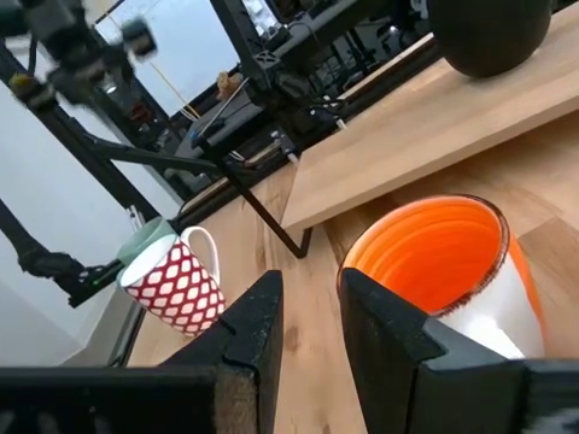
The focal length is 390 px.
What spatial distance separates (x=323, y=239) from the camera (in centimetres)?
46.3

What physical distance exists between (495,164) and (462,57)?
4.83 inches

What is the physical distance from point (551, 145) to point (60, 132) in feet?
2.371

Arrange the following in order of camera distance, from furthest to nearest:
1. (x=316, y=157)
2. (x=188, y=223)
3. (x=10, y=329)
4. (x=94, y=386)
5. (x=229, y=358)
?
(x=10, y=329), (x=188, y=223), (x=316, y=157), (x=229, y=358), (x=94, y=386)

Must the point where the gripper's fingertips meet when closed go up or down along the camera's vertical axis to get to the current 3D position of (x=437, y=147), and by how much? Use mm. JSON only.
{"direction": "up", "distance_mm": 85}

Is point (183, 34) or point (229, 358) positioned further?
point (183, 34)

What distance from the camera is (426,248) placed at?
0.233 m

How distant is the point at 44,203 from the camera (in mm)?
2791

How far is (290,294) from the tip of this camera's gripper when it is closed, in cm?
31.6

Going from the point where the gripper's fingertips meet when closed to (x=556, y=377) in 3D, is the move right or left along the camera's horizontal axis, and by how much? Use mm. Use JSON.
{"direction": "right", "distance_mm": 18}

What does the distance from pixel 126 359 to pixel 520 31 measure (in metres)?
0.596

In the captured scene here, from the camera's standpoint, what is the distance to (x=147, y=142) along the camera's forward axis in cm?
323.7

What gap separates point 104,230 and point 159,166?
102.19 inches

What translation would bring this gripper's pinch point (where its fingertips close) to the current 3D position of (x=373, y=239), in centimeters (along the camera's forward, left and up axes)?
(12.1, -4.2, 0.6)

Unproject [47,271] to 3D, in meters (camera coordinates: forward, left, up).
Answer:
(0.802, 0.510, -0.116)

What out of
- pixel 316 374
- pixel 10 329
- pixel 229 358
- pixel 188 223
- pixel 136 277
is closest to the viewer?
pixel 229 358

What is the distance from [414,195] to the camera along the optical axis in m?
0.422

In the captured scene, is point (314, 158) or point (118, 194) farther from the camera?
point (118, 194)

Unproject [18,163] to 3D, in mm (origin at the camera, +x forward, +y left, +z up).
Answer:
(2705, 1935, 384)

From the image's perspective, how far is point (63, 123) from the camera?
0.675m

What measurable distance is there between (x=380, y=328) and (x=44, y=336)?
11.515 ft

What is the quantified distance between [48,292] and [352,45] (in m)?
3.686

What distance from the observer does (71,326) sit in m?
2.973

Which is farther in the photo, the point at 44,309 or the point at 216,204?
the point at 44,309

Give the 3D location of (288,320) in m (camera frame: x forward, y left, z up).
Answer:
(0.386, 0.001, -0.102)

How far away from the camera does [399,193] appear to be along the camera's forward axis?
0.440m

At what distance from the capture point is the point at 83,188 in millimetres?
2966
